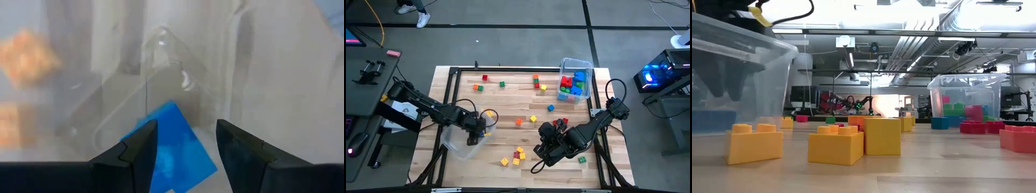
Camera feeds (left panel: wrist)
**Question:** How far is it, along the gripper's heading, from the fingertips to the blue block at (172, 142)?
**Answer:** 2.6cm

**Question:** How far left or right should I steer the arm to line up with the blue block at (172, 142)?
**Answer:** 1.1cm to the left

